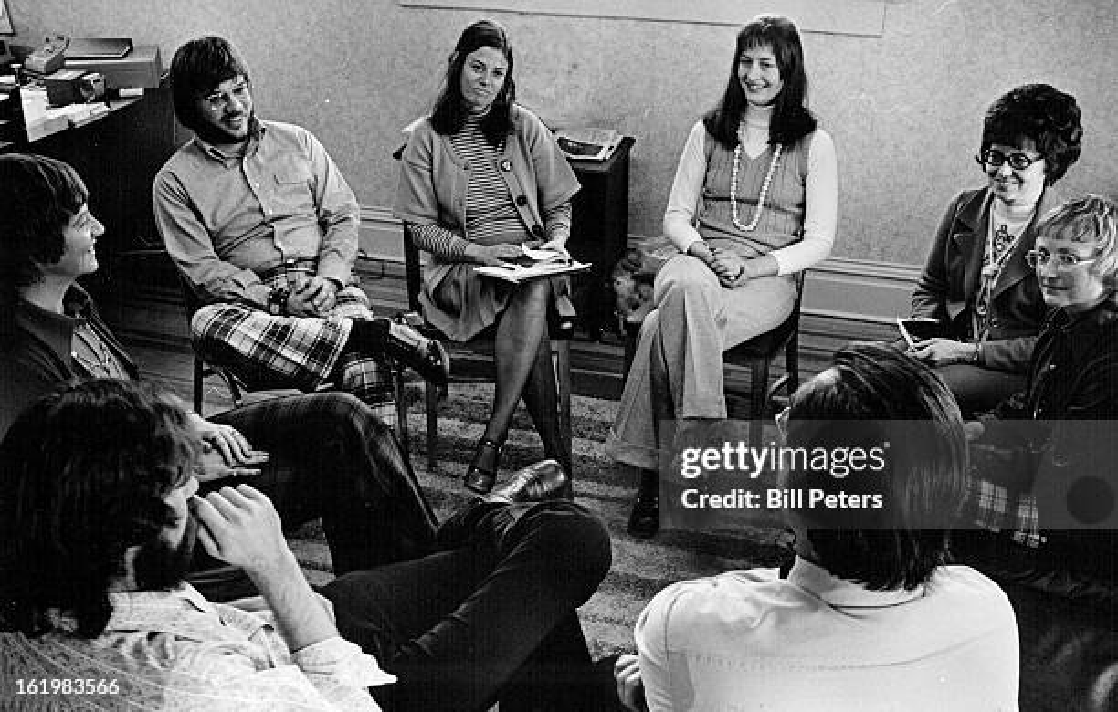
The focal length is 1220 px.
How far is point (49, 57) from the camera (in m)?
3.087
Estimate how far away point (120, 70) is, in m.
3.150
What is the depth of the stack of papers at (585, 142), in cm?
311.7
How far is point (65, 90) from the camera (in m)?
2.996
